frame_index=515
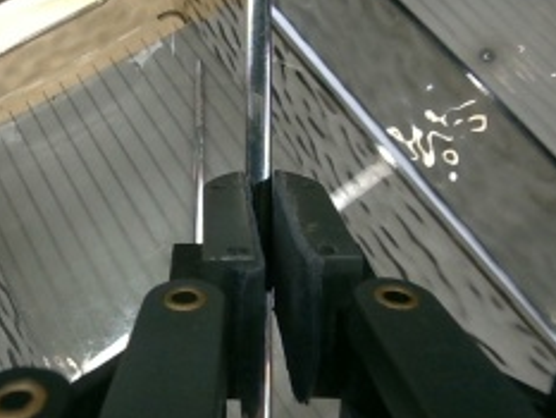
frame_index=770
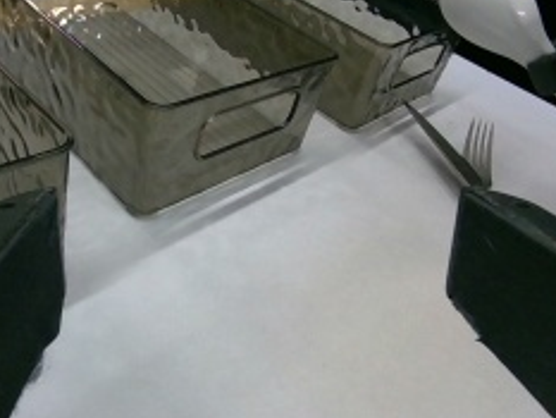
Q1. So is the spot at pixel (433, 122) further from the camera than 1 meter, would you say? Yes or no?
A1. No

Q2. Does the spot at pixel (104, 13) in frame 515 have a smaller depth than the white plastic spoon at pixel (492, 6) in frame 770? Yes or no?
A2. Yes

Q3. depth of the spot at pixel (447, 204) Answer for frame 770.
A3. 0.386 meters

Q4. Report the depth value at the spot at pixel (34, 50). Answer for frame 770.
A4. 0.298 meters

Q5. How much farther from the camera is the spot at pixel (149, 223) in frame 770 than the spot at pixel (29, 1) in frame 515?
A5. 0.060 meters

